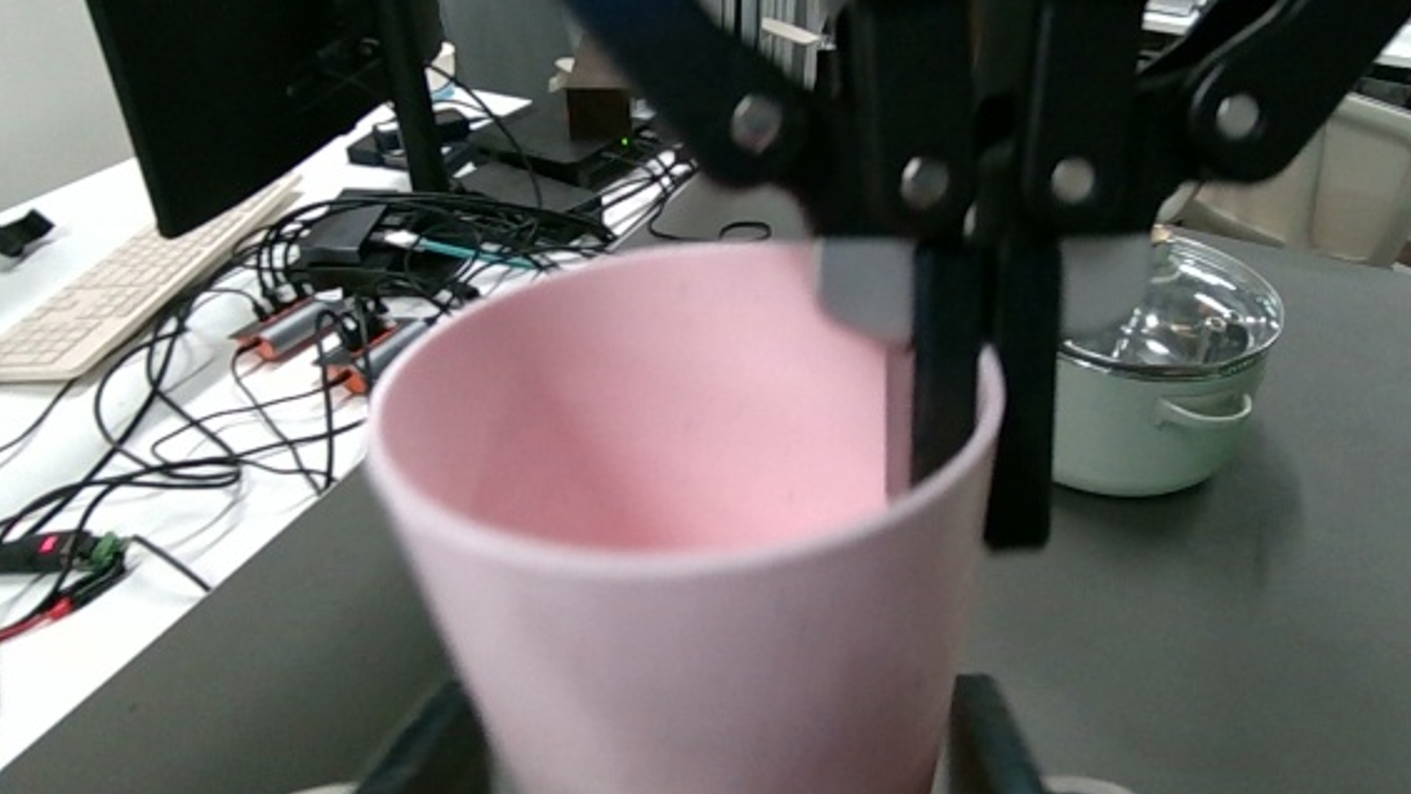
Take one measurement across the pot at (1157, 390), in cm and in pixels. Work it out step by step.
Actual size: about 22.9 cm
Opposite edges: (1117, 495), (1203, 244)
Size in the image = sqrt((1203 - 1117)^2 + (495 - 244)^2) = 265 px
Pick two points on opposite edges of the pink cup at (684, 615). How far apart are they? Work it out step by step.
Actual size: about 5.8 cm
Opposite edges: (480, 711), (987, 475)
Size in the image = sqrt((987 - 480)^2 + (711 - 475)^2) = 559 px
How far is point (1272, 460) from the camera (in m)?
0.858
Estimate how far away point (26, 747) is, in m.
0.590
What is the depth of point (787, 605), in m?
0.085
